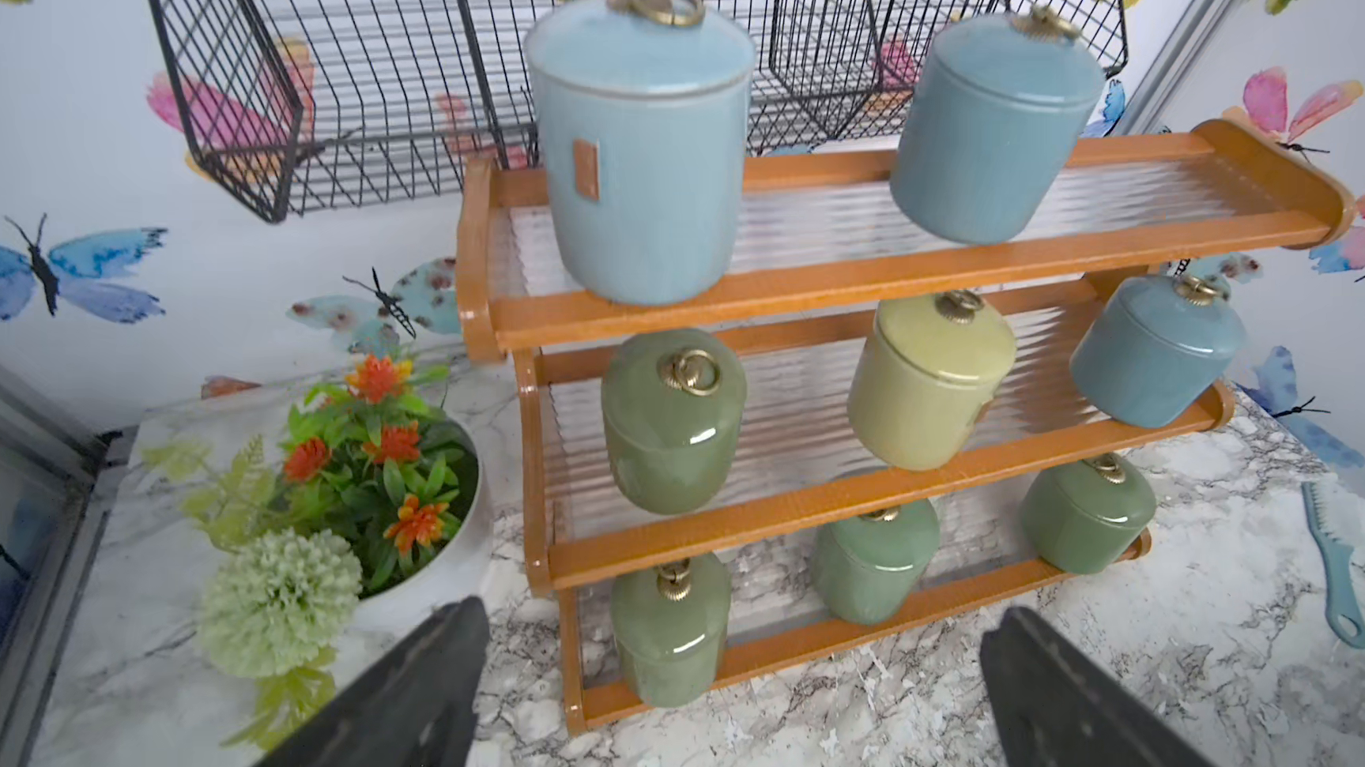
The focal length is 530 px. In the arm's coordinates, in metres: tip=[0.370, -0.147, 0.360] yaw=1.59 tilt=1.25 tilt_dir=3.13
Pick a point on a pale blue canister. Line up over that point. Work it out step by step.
Pale blue canister: at (641, 66)
Spot straight below the gripper: below the image
Gap right in the image ≈ -0.031 m
Gap up in the image ≈ 0.137 m
Image right, in the arm's axes = (cos(yaw), sin(yaw)) = (cos(1.59), sin(1.59)) = (-0.019, 1.000)
Image up, in the arm's axes = (-sin(yaw), cos(yaw)) = (-1.000, -0.019)
Move = gap right · image right + gap up · image up = -0.031 · (-0.019, 1.000) + 0.137 · (-1.000, -0.019) = (-0.136, -0.034) m
Target = tip + move = (0.370, -0.147) + (-0.136, -0.034) = (0.234, -0.181) m
Length of the move = √((-0.136)² + (-0.034)²) = 0.140 m
Already lined up (within 0.02 m)? 0.140 ≥ 0.02, so no
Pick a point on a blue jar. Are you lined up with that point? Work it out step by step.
Blue jar: at (1163, 340)
Spot straight below the gripper: below the image
Gap right in the image ≈ 0.284 m
Gap up in the image ≈ 0.198 m
Image right, in the arm's axes = (cos(yaw), sin(yaw)) = (cos(1.59), sin(1.59)) = (-0.019, 1.000)
Image up, in the arm's axes = (-sin(yaw), cos(yaw)) = (-1.000, -0.019)
Move = gap right · image right + gap up · image up = 0.284 · (-0.019, 1.000) + 0.198 · (-1.000, -0.019) = (-0.203, 0.280) m
Target = tip + move = (0.370, -0.147) + (-0.203, 0.280) = (0.167, 0.133) m
Length of the move = √((-0.203)² + 0.280²) = 0.346 m
Lined up (within 0.02 m)? 0.346 ≥ 0.02, so no
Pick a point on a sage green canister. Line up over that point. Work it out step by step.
Sage green canister: at (1089, 501)
Spot straight below the gripper: below the image
Gap right in the image ≈ 0.296 m
Gap up in the image ≈ 0.162 m
Image right, in the arm's axes = (cos(yaw), sin(yaw)) = (cos(1.59), sin(1.59)) = (-0.019, 1.000)
Image up, in the arm's axes = (-sin(yaw), cos(yaw)) = (-1.000, -0.019)
Move = gap right · image right + gap up · image up = 0.296 · (-0.019, 1.000) + 0.162 · (-1.000, -0.019) = (-0.168, 0.293) m
Target = tip + move = (0.370, -0.147) + (-0.168, 0.293) = (0.202, 0.146) m
Length of the move = √((-0.168)² + 0.293²) = 0.338 m
Already lined up (within 0.02 m)? 0.338 ≥ 0.02, so no
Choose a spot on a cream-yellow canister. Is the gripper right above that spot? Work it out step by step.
Cream-yellow canister: at (941, 349)
Spot straight below the gripper: below the image
Gap right in the image ≈ 0.123 m
Gap up in the image ≈ 0.160 m
Image right, in the arm's axes = (cos(yaw), sin(yaw)) = (cos(1.59), sin(1.59)) = (-0.019, 1.000)
Image up, in the arm's axes = (-sin(yaw), cos(yaw)) = (-1.000, -0.019)
Move = gap right · image right + gap up · image up = 0.123 · (-0.019, 1.000) + 0.160 · (-1.000, -0.019) = (-0.162, 0.120) m
Target = tip + move = (0.370, -0.147) + (-0.162, 0.120) = (0.208, -0.027) m
Length of the move = √((-0.162)² + 0.120²) = 0.202 m
Lined up (within 0.02 m)? 0.202 ≥ 0.02, so no
